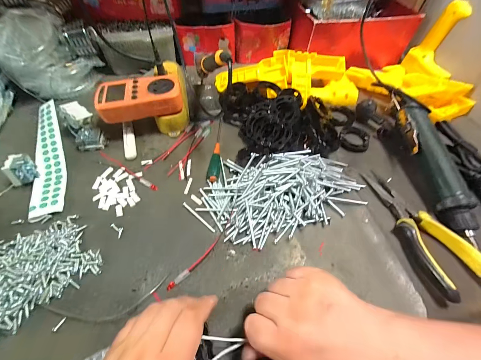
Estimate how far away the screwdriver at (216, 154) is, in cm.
38.7
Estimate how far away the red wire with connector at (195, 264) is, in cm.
27.5
